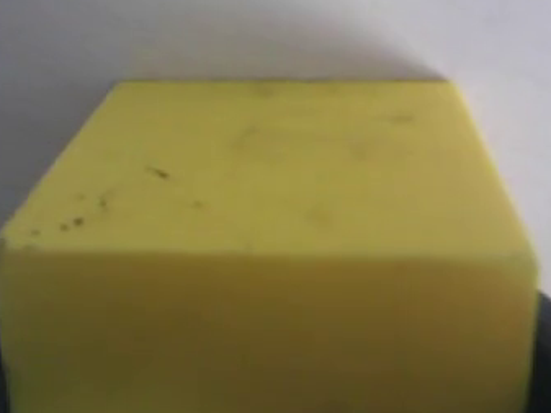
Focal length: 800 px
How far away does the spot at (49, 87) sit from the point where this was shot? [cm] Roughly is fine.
approx. 14 centimetres
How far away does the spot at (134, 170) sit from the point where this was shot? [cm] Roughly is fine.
approx. 10 centimetres
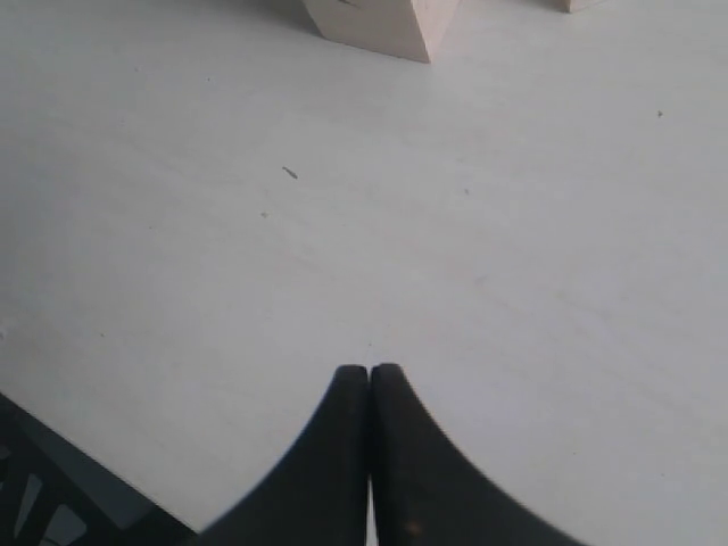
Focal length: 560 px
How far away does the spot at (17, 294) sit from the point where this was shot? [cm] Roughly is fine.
approx. 41 centimetres
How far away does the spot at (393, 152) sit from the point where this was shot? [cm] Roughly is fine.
approx. 35 centimetres
